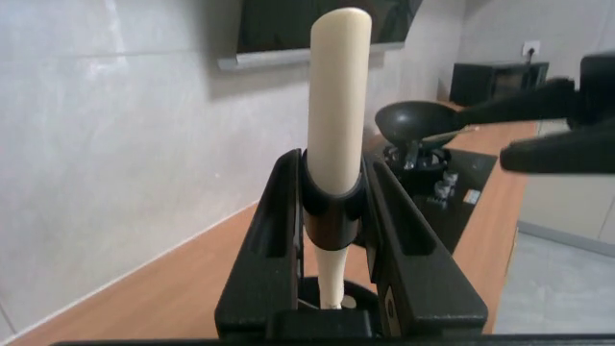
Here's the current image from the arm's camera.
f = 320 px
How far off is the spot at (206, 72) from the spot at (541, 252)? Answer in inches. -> around 74.2 in
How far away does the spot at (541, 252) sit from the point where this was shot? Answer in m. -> around 1.674 m
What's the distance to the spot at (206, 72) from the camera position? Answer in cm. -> around 71.0 cm
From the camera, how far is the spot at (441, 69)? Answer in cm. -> around 175.3 cm
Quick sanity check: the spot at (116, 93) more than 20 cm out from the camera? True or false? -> true
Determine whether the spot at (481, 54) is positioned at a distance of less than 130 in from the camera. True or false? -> true
